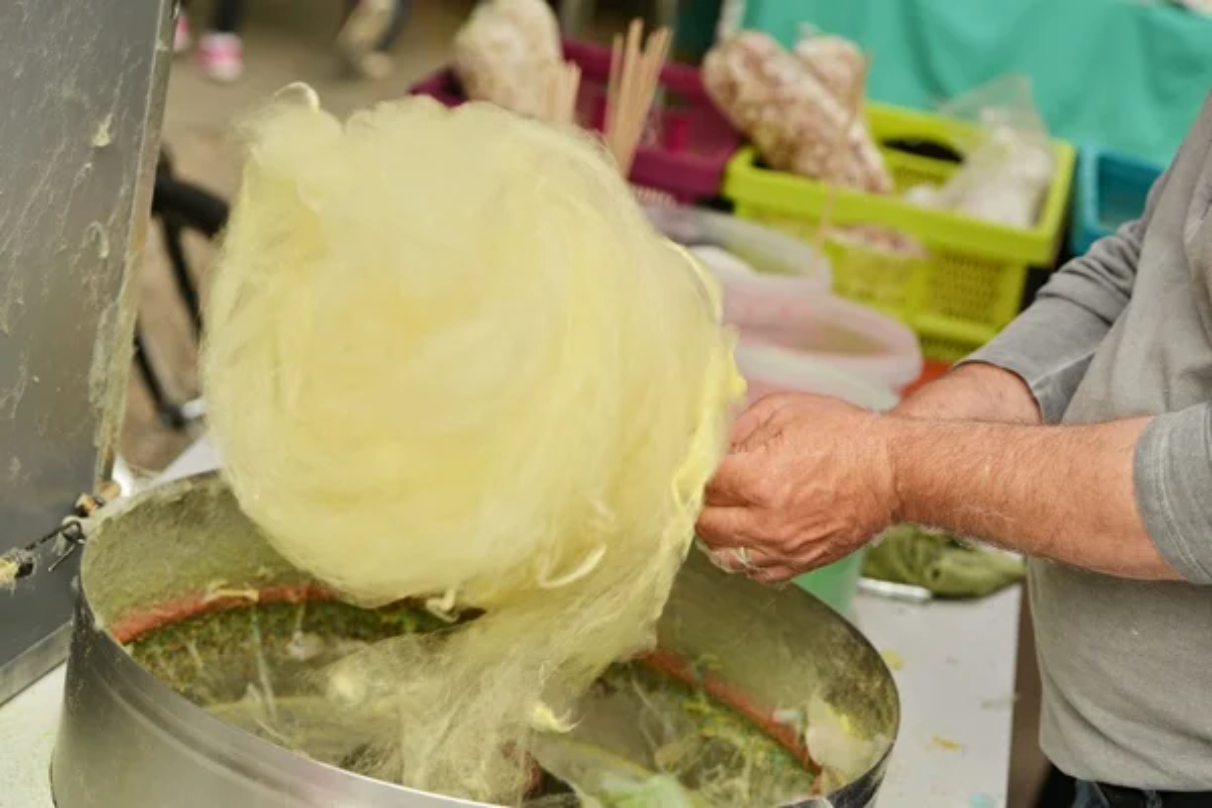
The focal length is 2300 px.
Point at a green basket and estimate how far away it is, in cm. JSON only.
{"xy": [950, 239], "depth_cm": 240.9}
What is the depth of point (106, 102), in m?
1.402
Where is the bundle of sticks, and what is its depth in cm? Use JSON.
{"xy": [619, 91], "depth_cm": 223.0}
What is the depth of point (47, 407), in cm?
143.9
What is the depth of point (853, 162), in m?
2.494
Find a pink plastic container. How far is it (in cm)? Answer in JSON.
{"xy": [669, 138], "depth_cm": 260.9}
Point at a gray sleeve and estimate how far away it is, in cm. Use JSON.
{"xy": [1071, 318], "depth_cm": 163.0}
